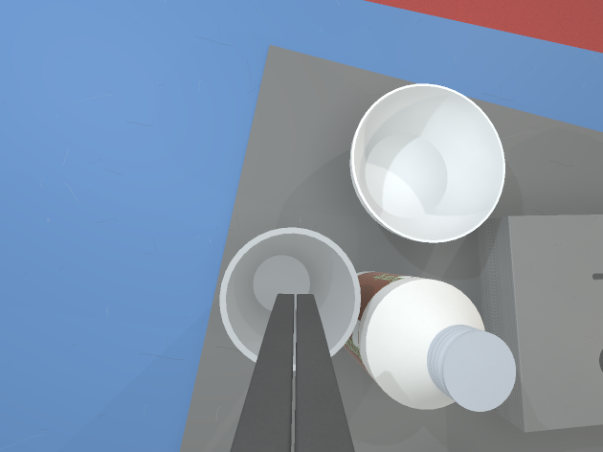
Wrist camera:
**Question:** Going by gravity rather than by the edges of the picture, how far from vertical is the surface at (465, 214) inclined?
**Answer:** 26°

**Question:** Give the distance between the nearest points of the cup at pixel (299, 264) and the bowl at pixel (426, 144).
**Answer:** 4.7 cm

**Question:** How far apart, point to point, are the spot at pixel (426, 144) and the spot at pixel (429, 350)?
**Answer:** 18.9 cm

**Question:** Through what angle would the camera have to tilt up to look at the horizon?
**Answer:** 82°

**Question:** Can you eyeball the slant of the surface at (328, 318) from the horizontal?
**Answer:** 83°

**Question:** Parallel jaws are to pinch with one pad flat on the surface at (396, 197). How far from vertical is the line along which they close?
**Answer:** 0°

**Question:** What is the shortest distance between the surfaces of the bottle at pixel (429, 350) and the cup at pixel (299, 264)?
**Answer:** 0.5 cm

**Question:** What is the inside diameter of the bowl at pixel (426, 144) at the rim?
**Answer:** 11.0 cm

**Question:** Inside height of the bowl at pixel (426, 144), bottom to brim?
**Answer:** 3.8 cm

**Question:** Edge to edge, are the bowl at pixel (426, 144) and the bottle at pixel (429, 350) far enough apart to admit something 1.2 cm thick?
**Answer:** yes

